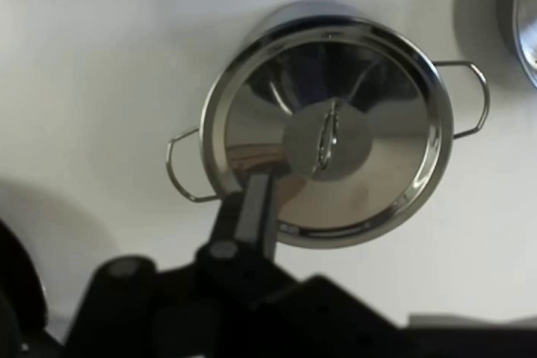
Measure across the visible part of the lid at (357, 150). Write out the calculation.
True span ≈ 9.4 cm
Endpoints: (237, 57), (423, 201)
Apparent span = √((423 - 237)² + (201 - 57)²) = 235 px
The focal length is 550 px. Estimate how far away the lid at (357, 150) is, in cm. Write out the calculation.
Depth = focal length · true span / apparent span = 550 · 9.4 / 235 = 22.0 cm
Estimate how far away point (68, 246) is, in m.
0.302
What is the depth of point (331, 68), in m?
0.205
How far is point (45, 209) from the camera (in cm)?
29.4
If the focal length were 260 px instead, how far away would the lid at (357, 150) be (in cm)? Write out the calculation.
Depth = focal length · true span / apparent span = 260 · 9.4 / 235 = 10.4 cm
